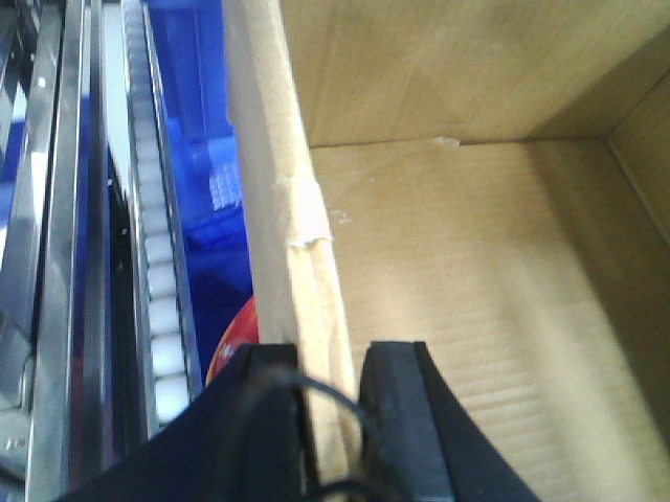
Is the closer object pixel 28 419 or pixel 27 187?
pixel 28 419

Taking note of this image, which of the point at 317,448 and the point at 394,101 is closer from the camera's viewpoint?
the point at 317,448

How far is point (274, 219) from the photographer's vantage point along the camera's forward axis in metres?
0.113

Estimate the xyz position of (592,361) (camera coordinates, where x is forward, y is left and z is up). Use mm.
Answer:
(325, -167, -84)

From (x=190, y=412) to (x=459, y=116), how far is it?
310 mm

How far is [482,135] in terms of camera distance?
1.241 ft

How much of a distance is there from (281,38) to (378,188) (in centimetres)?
22.9

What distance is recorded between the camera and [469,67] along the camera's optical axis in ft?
1.040

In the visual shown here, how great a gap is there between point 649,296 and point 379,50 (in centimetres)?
25.0

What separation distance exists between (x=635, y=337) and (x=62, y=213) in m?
0.466

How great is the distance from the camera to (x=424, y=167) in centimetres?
36.4

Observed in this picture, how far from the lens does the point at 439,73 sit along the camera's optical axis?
1.053 ft

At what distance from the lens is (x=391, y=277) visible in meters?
0.340

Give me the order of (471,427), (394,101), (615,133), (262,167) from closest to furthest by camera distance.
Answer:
(471,427) → (262,167) → (394,101) → (615,133)

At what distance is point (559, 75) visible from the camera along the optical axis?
33.7cm

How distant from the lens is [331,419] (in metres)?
0.093

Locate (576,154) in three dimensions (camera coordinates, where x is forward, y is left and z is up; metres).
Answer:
(0.404, -0.196, 0.056)

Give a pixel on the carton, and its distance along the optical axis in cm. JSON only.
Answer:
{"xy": [470, 240], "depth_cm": 34.7}
